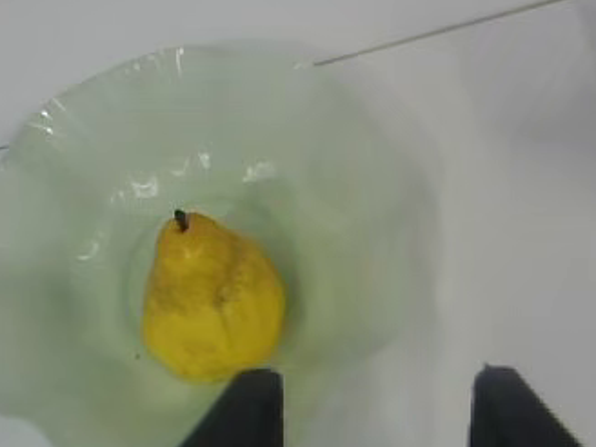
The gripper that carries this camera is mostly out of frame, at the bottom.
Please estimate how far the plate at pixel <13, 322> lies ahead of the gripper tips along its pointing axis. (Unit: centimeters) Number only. 27.2
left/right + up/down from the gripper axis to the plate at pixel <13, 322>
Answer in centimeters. left 16.7 and down 13.3
